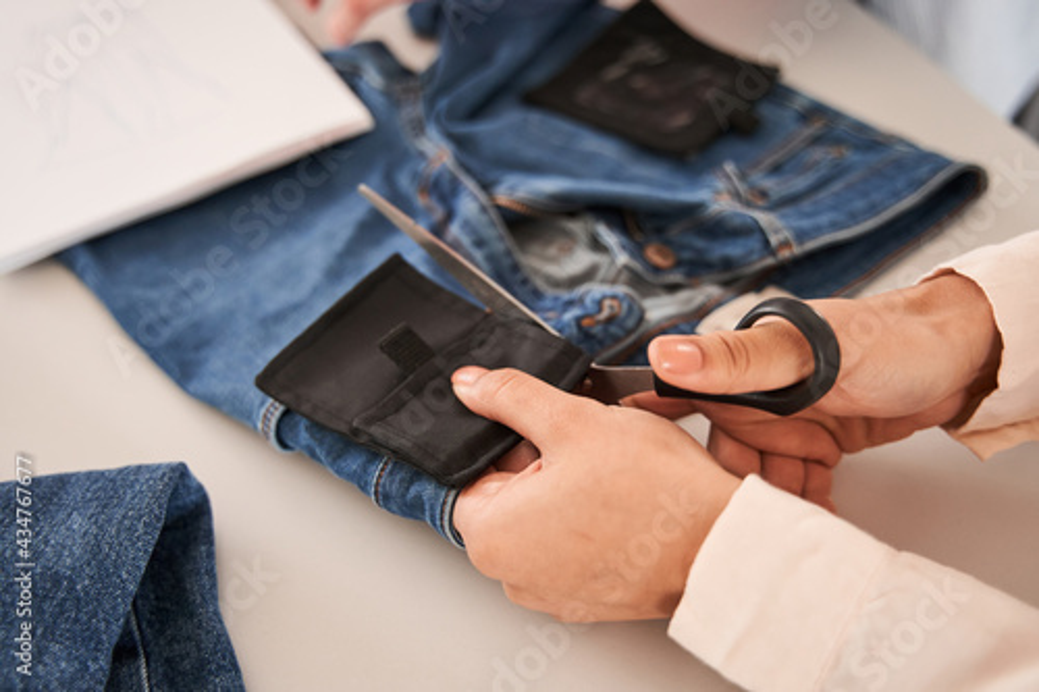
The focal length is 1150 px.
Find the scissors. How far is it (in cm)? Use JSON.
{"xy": [641, 377], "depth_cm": 43.1}
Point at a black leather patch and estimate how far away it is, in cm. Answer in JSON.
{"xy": [410, 373], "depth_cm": 43.1}
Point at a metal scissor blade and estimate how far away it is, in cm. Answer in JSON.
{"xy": [456, 264], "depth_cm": 46.4}
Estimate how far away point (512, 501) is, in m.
0.391
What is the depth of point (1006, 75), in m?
0.644
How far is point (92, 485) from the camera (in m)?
0.420
